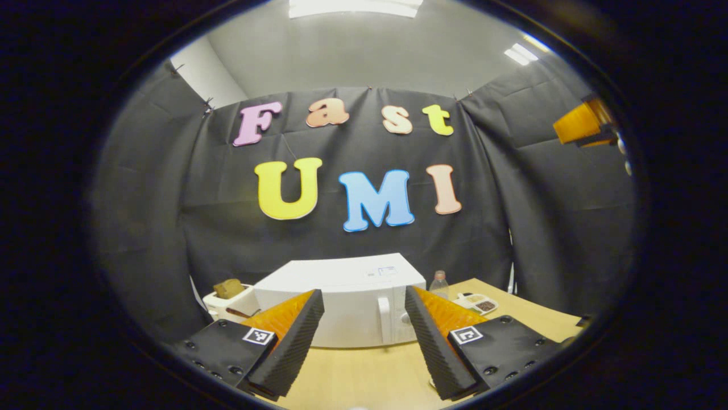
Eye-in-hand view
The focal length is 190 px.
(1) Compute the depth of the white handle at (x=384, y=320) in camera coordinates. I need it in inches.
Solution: 14
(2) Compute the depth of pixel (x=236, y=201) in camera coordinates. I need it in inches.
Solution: 29
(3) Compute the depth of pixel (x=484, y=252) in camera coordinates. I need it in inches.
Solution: 35
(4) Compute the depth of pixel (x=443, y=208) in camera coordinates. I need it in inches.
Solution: 37
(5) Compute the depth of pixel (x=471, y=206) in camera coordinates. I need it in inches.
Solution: 38
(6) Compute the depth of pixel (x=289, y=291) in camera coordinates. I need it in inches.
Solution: 15
